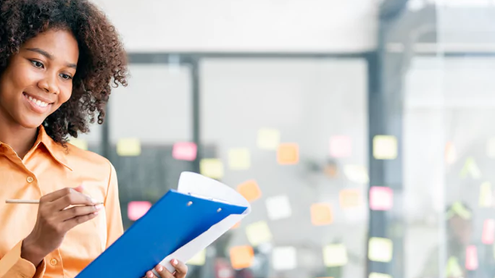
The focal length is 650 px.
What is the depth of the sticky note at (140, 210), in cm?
419.9
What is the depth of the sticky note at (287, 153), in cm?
425.8
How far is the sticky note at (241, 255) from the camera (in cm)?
420.7
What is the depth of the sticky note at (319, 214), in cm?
425.0
